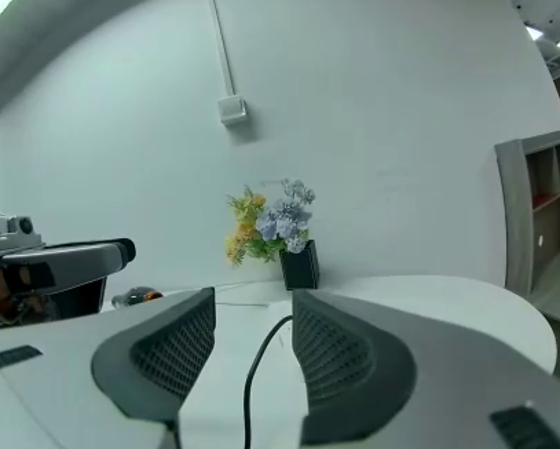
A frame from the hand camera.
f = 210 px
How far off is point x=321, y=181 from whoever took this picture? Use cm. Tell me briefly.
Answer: It's roughly 68.1 cm from the lens.
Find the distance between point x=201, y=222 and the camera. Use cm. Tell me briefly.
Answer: Close to 70.4 cm.
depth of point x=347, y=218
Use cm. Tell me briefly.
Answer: Estimated at 69.7 cm.
